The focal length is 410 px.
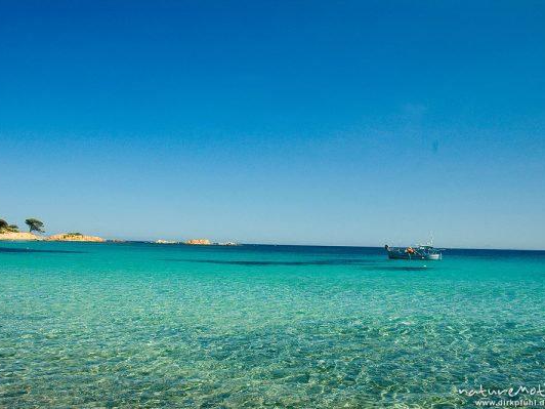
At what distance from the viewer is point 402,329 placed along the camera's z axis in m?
15.6

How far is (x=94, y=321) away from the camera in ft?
51.2

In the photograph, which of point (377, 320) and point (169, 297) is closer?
point (377, 320)

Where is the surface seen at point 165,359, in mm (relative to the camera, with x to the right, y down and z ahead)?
(-2906, 4199, 11033)

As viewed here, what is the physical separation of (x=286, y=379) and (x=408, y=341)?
227 inches

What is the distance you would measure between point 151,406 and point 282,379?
3.16m

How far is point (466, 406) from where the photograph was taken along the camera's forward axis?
8555 millimetres

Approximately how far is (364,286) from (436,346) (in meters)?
18.3

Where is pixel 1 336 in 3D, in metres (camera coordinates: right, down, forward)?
(-8.59, 4.20, 12.73)

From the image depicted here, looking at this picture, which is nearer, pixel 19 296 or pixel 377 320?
pixel 377 320

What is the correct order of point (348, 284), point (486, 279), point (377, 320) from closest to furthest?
point (377, 320) → point (348, 284) → point (486, 279)

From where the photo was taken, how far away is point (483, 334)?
49.5 feet

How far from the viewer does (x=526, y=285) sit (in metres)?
34.6

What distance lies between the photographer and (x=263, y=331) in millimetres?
14753

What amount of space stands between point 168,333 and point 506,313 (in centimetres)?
1590

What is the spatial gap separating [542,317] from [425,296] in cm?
739

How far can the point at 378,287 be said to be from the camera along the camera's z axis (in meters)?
30.6

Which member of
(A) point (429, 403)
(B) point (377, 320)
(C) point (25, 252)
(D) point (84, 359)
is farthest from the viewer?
(C) point (25, 252)

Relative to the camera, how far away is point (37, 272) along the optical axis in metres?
35.8

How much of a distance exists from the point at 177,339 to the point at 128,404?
5311mm

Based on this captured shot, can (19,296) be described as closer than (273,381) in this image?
No

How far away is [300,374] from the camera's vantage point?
10.1 metres

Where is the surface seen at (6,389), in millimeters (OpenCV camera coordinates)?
(-5588, 3880, 8443)
